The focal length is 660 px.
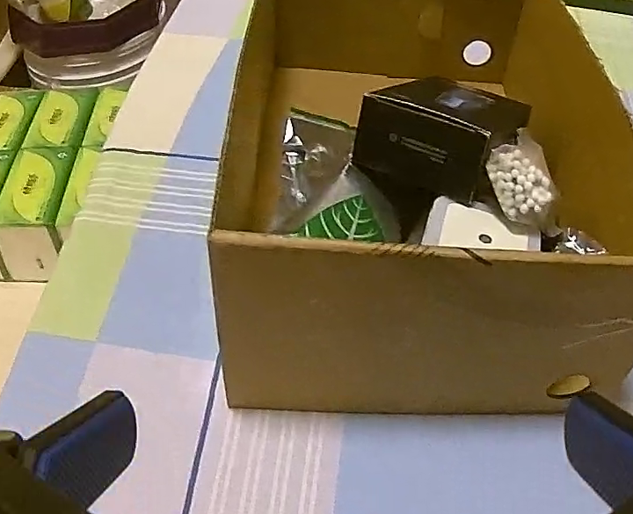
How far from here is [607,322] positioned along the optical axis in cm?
27.6

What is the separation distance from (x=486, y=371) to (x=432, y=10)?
0.326 m

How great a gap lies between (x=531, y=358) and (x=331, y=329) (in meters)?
0.098

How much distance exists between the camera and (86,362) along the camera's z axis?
1.164ft

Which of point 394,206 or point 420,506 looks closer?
point 420,506

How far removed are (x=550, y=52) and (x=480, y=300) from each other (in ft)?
0.866

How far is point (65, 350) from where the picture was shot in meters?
0.359

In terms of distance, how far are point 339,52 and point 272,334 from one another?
33.5 centimetres

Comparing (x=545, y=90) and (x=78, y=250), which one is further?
(x=545, y=90)

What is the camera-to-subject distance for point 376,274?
25.5 centimetres

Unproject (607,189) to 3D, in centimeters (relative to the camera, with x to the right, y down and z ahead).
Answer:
(16.5, -3.8, 34.6)

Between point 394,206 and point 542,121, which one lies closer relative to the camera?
point 394,206

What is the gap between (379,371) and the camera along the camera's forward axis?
308 millimetres

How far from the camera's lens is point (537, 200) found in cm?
33.9

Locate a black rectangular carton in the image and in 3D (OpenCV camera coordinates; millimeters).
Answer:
[440, 133], at (68, -68, 355)

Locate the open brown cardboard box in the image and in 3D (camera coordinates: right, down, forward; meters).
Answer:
[440, 314], at (0.052, 0.024, 0.273)

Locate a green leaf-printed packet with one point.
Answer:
(347, 221)

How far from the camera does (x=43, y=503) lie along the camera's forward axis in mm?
76

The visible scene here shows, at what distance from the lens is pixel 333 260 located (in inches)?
9.83

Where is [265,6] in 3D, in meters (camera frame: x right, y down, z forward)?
(-0.036, -0.173, 0.431)
